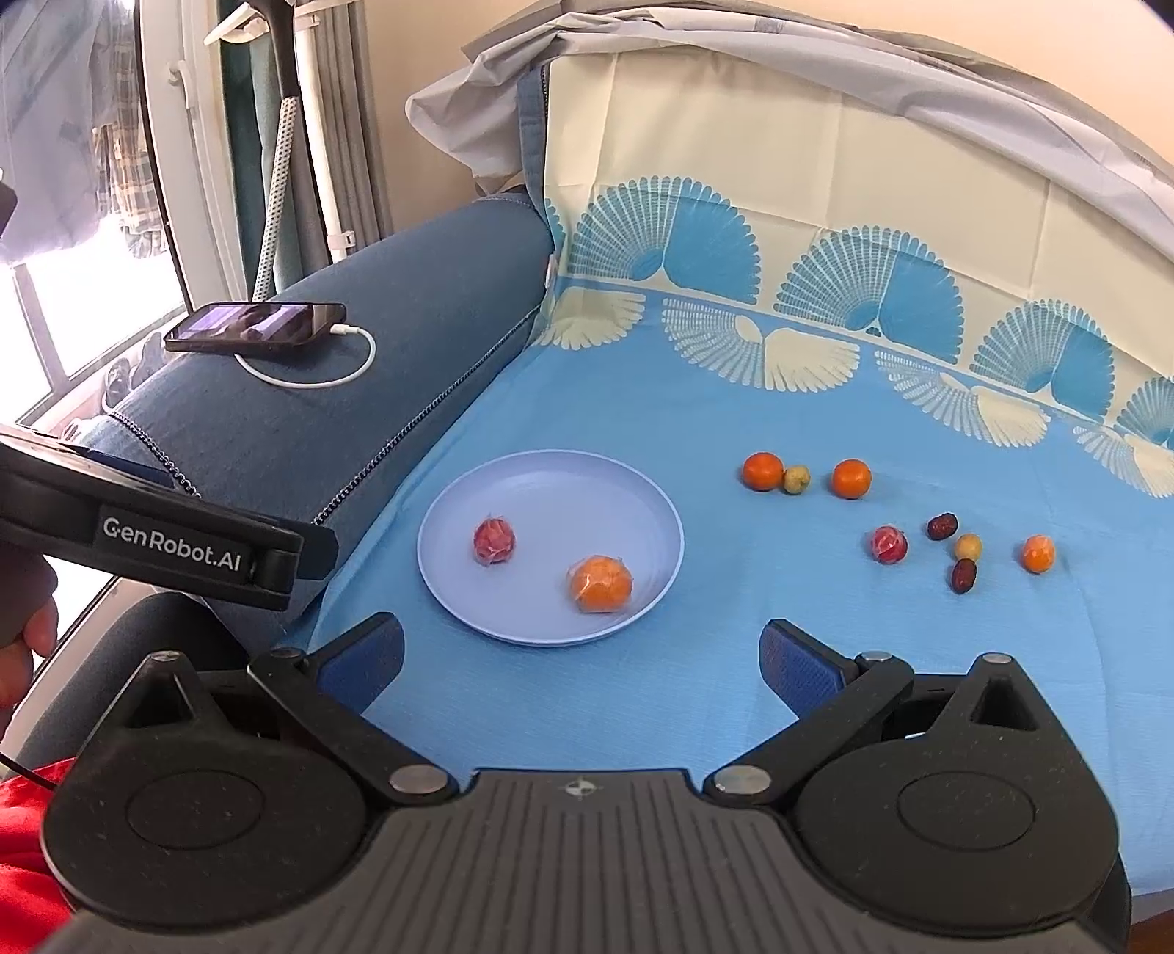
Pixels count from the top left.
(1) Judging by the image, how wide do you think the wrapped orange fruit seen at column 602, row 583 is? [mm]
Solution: That'd be about 44 millimetres.
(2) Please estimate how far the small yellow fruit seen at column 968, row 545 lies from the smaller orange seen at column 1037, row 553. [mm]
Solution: It's about 86 millimetres.
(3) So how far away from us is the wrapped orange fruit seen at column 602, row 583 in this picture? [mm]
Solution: Close to 371 millimetres.
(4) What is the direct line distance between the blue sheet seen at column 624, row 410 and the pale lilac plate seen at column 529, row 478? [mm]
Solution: About 160 millimetres.
